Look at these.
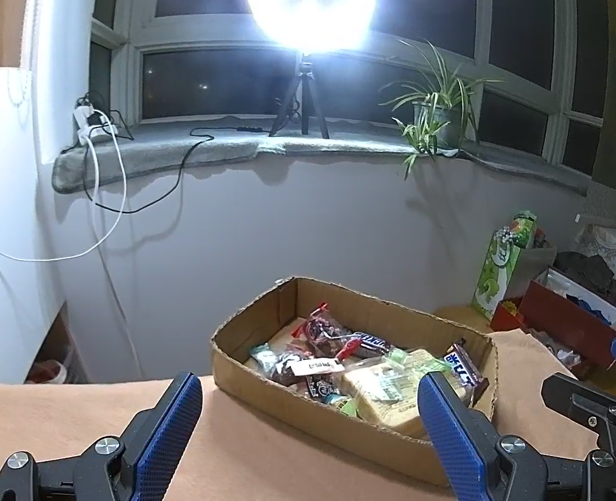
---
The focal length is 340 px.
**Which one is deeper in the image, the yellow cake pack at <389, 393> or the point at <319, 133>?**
The point at <319, 133>, by depth.

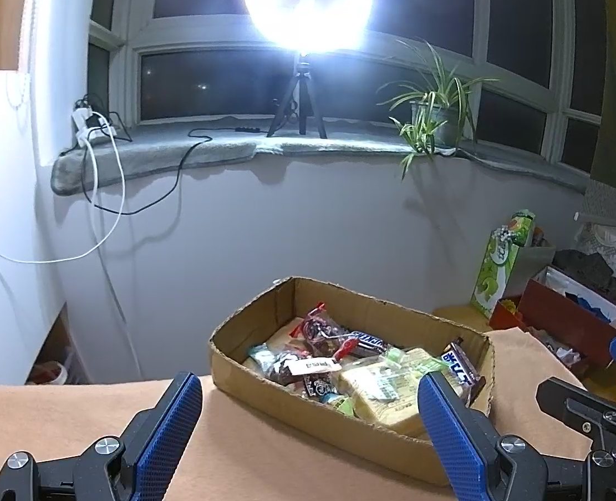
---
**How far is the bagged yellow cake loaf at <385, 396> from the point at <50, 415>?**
About 34 cm.

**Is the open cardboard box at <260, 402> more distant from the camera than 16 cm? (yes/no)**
yes

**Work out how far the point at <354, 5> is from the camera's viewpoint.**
60 cm.

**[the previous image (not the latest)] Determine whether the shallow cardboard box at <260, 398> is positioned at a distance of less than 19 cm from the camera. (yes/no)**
no

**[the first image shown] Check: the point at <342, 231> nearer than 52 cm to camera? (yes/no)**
no

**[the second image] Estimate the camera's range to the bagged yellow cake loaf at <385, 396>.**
28 cm, roughly.

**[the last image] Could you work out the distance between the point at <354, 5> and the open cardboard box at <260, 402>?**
They're about 75 cm apart.

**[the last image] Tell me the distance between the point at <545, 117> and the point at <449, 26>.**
About 87 cm, straight-line.

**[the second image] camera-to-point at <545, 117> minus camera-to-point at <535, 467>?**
Close to 157 cm.

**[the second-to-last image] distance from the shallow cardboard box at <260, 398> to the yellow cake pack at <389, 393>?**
~12 cm

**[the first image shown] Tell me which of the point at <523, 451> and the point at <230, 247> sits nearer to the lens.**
The point at <523, 451> is nearer the lens.

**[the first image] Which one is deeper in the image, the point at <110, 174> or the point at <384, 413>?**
It would be the point at <110, 174>.

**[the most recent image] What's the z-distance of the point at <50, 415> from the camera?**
Depth: 25 cm.

